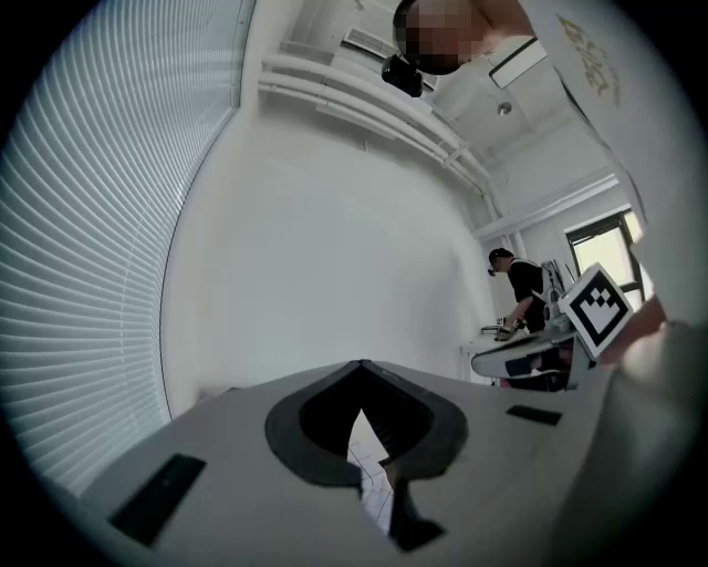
point column 449, row 348 or point column 376, row 308 nearer camera: point column 376, row 308
point column 457, row 328 or point column 350, row 197 nearer camera: point column 350, row 197
point column 361, row 232 or point column 441, row 263 nearer camera: point column 361, row 232
Euclidean point column 361, row 232–point column 376, row 308: 51.5 cm
camera depth of point column 370, row 228: 113.0 cm
true distance point column 441, row 263 to point column 370, row 228: 74.6 cm
